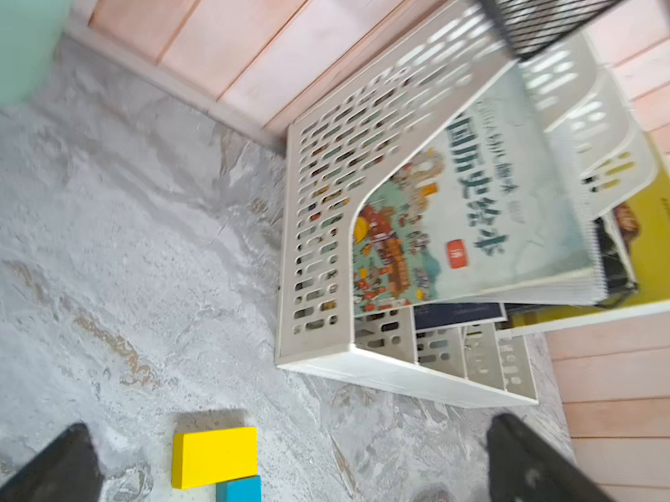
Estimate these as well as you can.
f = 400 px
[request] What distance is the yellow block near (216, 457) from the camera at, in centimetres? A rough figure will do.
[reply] about 28 cm
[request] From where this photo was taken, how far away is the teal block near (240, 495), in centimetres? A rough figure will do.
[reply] about 28 cm
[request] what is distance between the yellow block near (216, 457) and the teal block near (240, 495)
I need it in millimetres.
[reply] about 31 mm
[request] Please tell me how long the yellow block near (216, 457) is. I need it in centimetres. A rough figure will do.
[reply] about 6 cm
